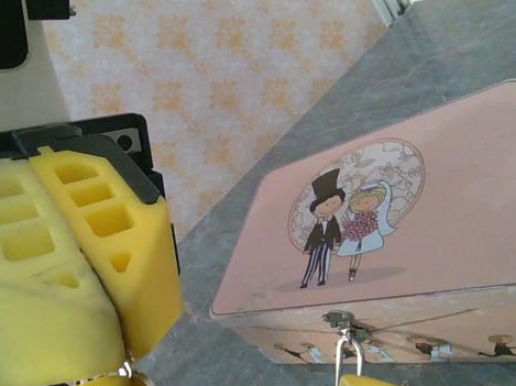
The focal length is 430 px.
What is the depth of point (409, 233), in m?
0.275
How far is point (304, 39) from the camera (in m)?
0.729
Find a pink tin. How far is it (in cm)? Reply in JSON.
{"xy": [418, 227], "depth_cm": 27.3}
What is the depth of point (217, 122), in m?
0.725
